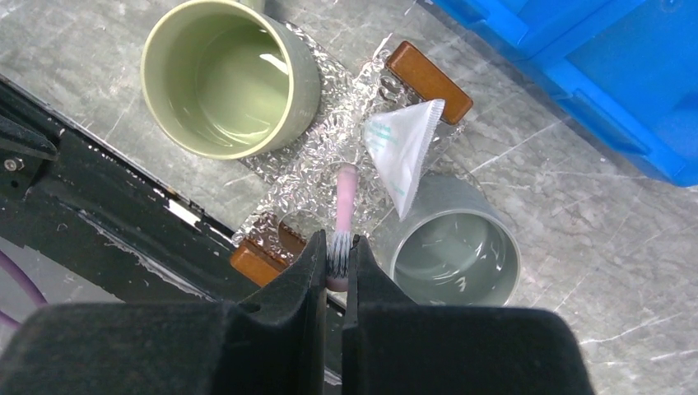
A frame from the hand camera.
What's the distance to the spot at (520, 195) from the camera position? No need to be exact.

about 32 cm

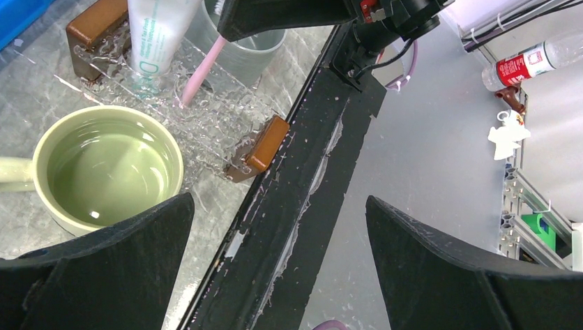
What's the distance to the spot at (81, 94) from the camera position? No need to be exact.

about 28 cm

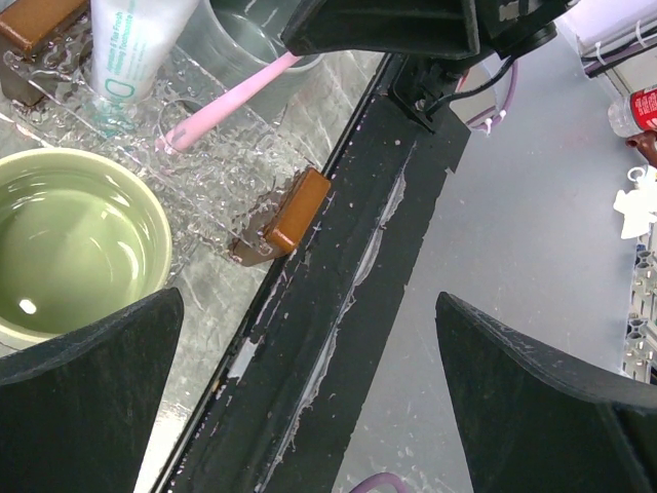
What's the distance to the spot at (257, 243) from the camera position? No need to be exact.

about 28 cm

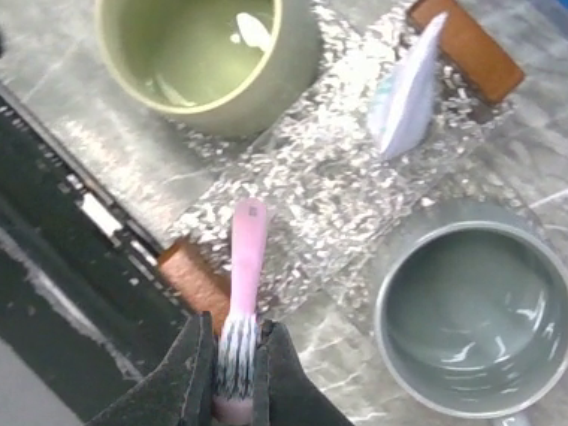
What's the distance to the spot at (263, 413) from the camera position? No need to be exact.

about 9 cm

